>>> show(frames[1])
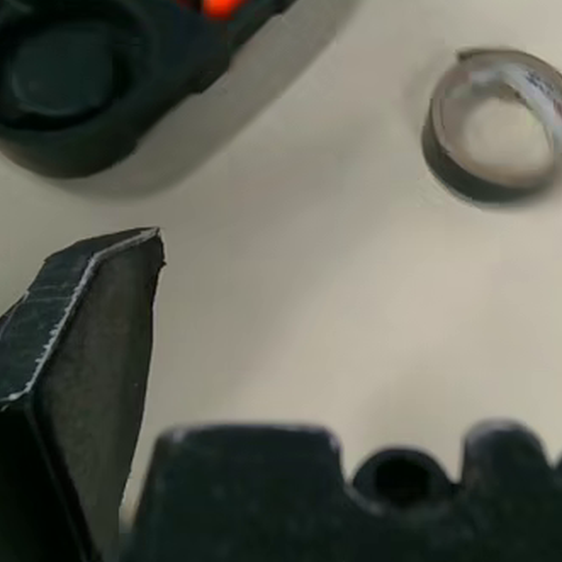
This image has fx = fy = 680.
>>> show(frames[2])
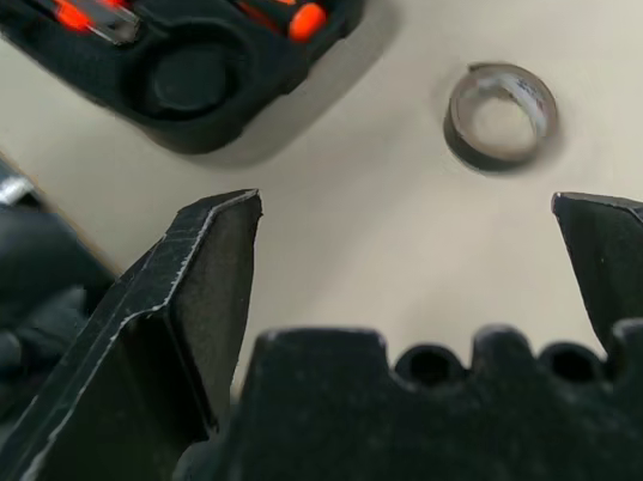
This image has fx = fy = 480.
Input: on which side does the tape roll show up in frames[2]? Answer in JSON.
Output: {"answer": "right"}
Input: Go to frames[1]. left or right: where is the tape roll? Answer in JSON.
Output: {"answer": "right"}
